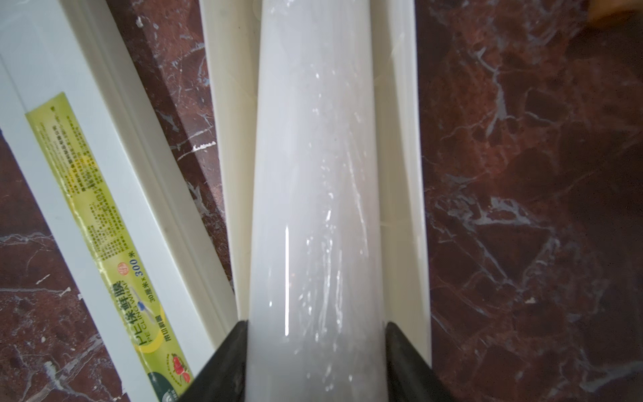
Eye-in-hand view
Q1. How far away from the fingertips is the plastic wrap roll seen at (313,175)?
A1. That's about 6 cm.

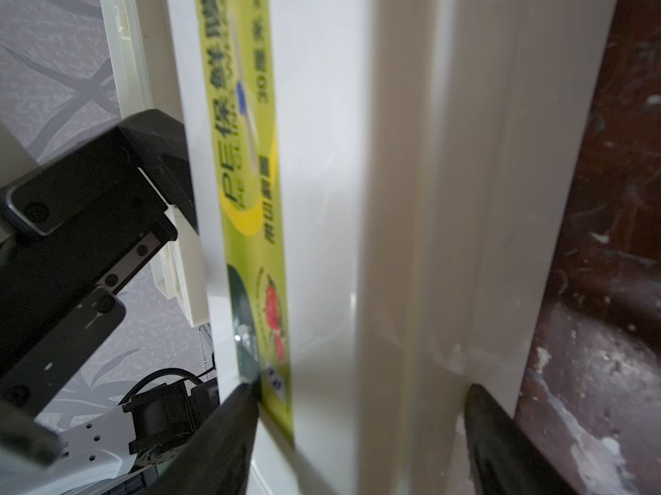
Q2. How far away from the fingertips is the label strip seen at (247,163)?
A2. That's about 7 cm.

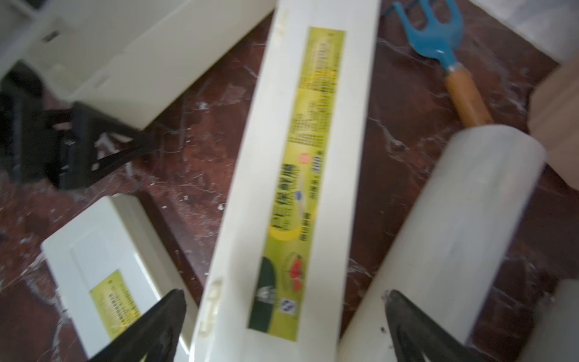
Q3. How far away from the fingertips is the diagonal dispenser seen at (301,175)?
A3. That's about 7 cm.

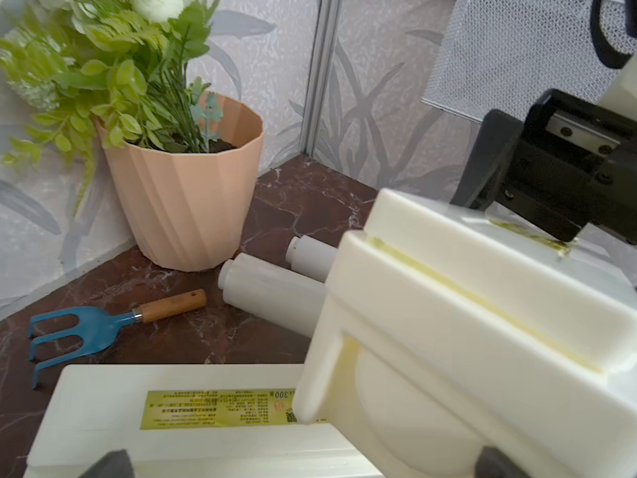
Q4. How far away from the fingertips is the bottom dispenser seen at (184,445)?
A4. That's about 20 cm.

